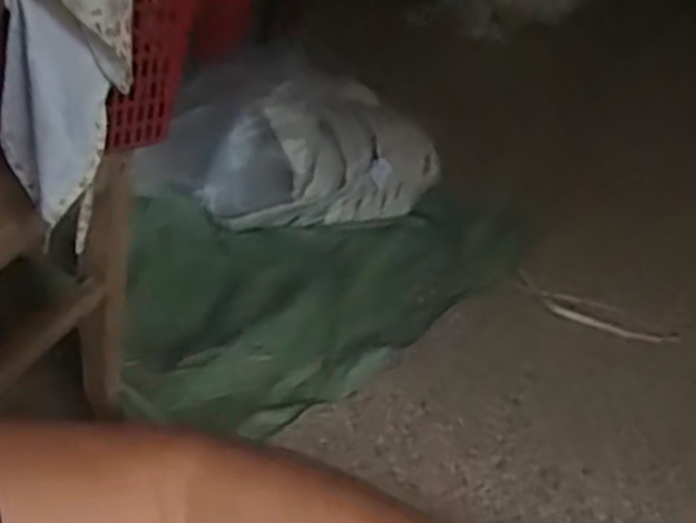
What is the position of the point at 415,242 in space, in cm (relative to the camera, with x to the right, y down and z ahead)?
(11.3, -3.1, 142.1)

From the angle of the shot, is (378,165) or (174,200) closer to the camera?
(174,200)

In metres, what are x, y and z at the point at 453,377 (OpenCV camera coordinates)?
(0.147, 0.161, 1.182)

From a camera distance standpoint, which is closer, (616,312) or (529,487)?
(529,487)

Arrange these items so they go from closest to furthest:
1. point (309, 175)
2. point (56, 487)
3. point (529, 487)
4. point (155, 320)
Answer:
point (56, 487) → point (529, 487) → point (155, 320) → point (309, 175)

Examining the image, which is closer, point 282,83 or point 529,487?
point 529,487

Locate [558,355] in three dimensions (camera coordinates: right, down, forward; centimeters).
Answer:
(31.5, 14.0, 127.2)

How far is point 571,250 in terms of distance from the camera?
1456 mm

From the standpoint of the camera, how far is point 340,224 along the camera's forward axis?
4.632ft

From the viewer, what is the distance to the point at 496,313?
133.3cm

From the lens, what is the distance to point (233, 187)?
1.266m

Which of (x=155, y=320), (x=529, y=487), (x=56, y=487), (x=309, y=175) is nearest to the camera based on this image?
(x=56, y=487)

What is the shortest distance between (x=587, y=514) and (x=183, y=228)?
68.5 centimetres

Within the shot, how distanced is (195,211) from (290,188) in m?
0.147

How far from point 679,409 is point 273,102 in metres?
0.757

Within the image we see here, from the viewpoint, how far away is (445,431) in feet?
3.611

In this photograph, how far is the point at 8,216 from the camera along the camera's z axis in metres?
0.625

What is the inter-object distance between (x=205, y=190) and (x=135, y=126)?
0.580 metres

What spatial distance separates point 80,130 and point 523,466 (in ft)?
2.373

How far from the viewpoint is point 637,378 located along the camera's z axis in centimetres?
125.7

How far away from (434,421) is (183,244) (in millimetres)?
451

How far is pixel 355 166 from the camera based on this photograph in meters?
1.380

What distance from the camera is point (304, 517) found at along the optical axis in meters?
0.280
